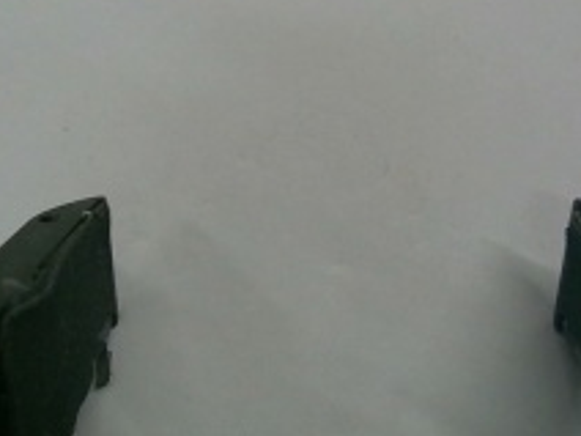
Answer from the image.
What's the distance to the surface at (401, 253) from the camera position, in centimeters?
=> Around 11.4 cm.
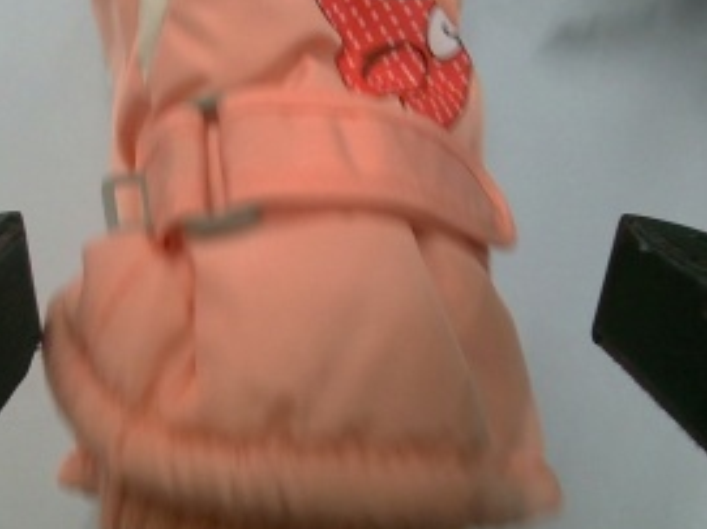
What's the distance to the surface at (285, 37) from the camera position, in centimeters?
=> Around 11.5 cm.
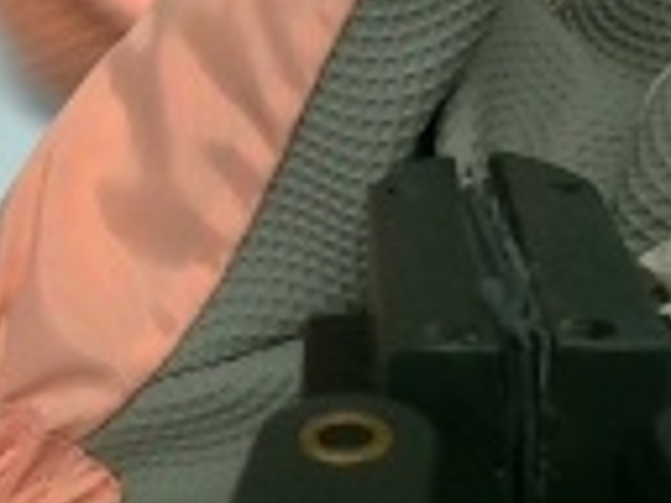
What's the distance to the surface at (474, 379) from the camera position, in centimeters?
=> Around 7.7 cm.
